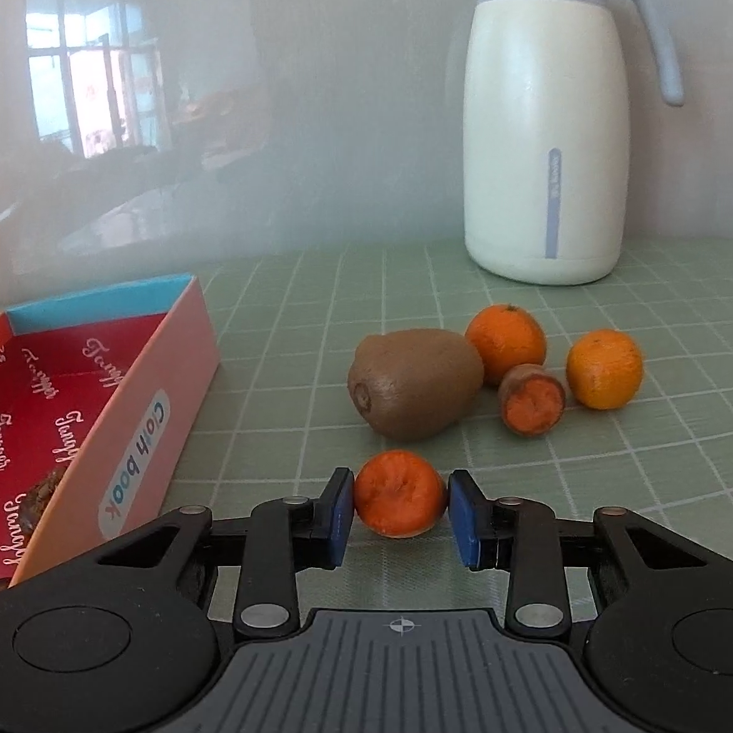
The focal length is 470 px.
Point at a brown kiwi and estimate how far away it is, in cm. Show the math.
Location: (411, 380)
Endpoints: (350, 395), (483, 372)
Size in the image = sqrt((483 - 350)**2 + (395 - 372)**2) = 135 px
Actual size ~ 5.9 cm
Distance = focal length * actual size / size in the image = 470 * 5.9 / 135 = 20.5 cm
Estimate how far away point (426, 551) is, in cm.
16.2
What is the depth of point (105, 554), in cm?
7.0
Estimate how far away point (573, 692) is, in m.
0.04
